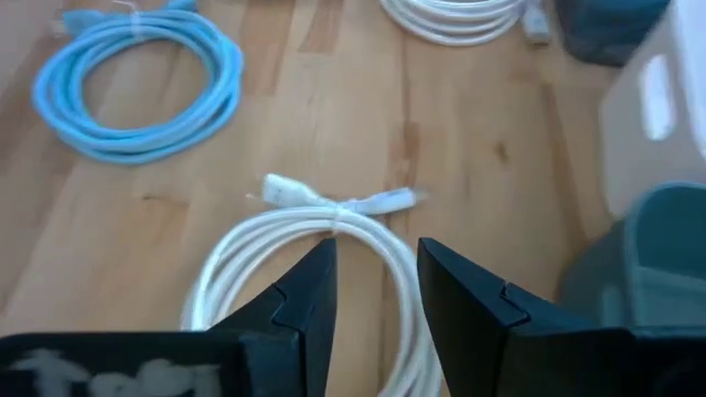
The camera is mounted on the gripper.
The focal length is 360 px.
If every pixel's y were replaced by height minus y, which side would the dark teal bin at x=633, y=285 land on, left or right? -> right
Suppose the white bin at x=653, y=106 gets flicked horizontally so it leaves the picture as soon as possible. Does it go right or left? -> right
